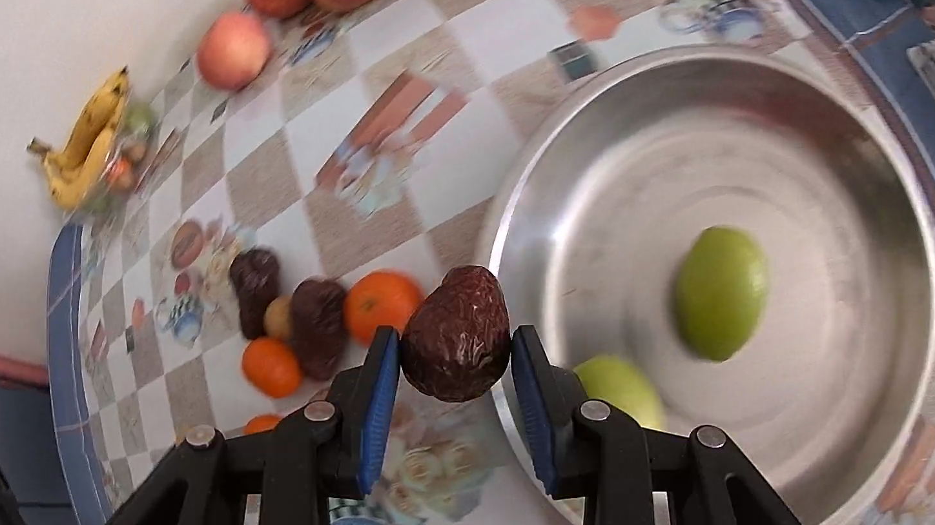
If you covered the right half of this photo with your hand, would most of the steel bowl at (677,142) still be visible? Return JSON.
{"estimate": "no"}
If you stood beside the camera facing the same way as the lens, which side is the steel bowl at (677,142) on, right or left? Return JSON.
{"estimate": "right"}
